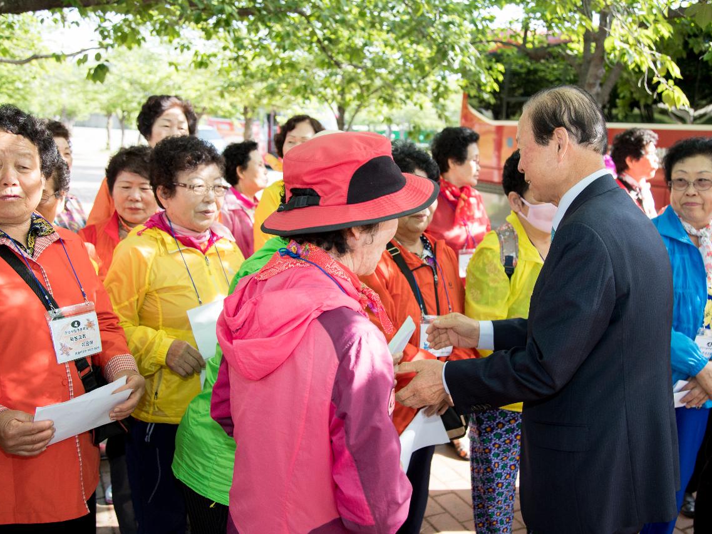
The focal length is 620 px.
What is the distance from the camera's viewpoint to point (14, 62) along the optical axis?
6313 mm

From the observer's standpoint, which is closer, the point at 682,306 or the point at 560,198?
the point at 560,198

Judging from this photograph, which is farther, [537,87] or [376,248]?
[537,87]

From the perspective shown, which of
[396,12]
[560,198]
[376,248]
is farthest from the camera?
[396,12]

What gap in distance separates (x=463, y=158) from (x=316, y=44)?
3.50m

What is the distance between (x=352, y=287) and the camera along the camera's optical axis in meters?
1.76

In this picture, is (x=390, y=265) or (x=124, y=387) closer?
(x=124, y=387)

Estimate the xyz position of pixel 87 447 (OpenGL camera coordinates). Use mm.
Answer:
(-1070, -721, -2495)

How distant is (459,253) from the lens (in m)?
3.73

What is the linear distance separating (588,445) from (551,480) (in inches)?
7.7

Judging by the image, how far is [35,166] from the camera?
2425mm

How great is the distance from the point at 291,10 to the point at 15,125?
13.1 feet

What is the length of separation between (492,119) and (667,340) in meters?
11.8

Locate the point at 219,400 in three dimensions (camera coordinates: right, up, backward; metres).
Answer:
(-0.47, -0.46, -2.16)

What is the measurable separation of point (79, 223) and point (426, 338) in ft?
10.5

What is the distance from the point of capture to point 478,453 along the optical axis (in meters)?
3.25

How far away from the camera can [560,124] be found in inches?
82.0

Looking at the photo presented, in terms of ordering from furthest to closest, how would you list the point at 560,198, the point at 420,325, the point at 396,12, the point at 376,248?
the point at 396,12, the point at 420,325, the point at 560,198, the point at 376,248

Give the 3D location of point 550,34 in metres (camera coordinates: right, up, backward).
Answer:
(3.44, 4.13, -10.97)

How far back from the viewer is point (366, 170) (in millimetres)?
1750

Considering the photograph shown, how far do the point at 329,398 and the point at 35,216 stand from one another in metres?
1.59

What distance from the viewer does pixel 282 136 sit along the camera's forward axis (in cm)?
509

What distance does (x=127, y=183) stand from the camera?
412cm
